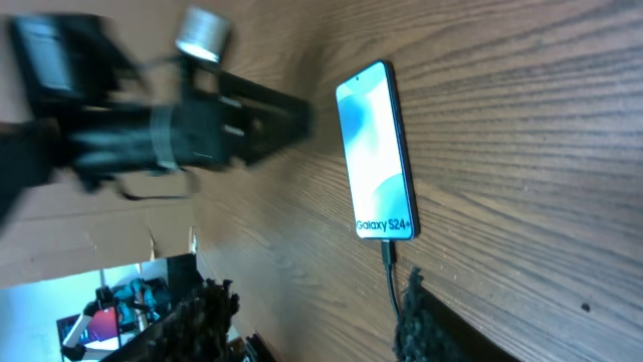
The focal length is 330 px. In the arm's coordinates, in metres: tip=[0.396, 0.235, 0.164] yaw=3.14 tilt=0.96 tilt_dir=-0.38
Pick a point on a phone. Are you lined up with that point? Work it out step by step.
Phone: at (385, 209)
Spot straight below the gripper: (546, 217)
Error right in the picture ≈ -0.123 m
Error up in the picture ≈ -0.015 m (measured in the arm's xy plane; from this camera angle, the point appears above the landing spot)
Picture right, in the arm's axes = (cos(yaw), sin(yaw)) = (cos(3.14), sin(3.14)) = (-1.000, 0.002)
Picture up, in the arm's axes = (-sin(yaw), cos(yaw)) = (-0.002, -1.000)
Move = error right × picture right + error up × picture up = -0.123 × (-1.000, 0.002) + (-0.015) × (-0.002, -1.000) = (0.123, 0.015) m
Goal = tip + move = (0.396, 0.235) + (0.123, 0.015) = (0.519, 0.250) m
Length of the move = √(0.123² + 0.015²) = 0.124 m
Lined up (within 0.02 m)? 0.124 ≥ 0.02, so no
